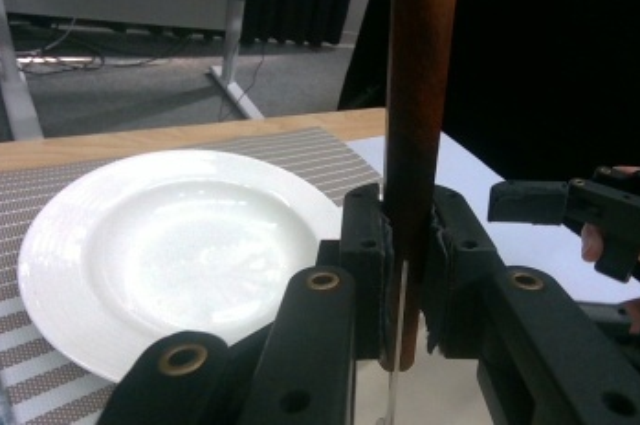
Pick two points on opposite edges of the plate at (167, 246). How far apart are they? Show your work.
True span ≈ 21.0 cm
Edges: (23, 302), (328, 201)
Apparent span = √((328 − 23)² + (302 − 201)²) = 321 px
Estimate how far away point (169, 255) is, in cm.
28.7
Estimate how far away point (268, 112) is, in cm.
179.4
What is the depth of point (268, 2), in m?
2.204
